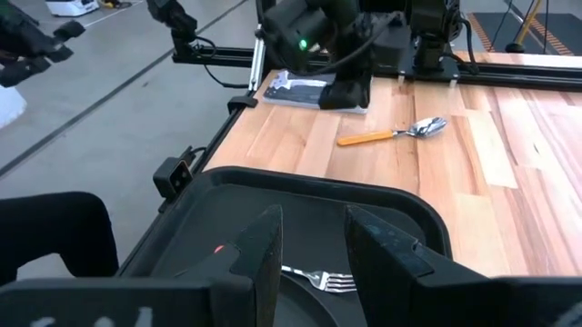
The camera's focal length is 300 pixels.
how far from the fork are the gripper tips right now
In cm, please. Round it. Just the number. 25
